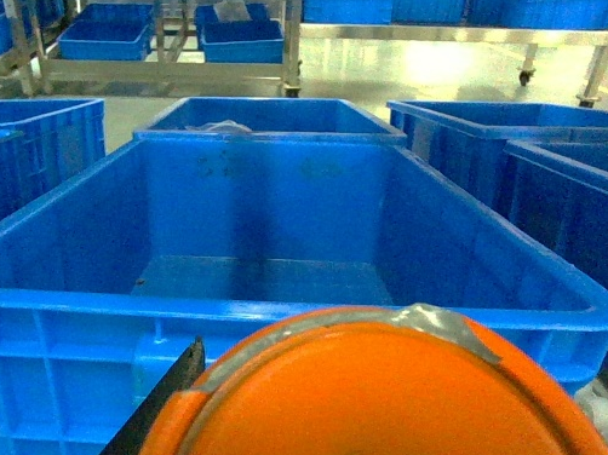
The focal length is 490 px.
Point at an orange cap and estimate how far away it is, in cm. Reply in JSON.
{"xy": [382, 435], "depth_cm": 7.8}
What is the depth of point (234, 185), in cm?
59.8
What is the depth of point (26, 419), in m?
0.236
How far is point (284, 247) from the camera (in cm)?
62.3
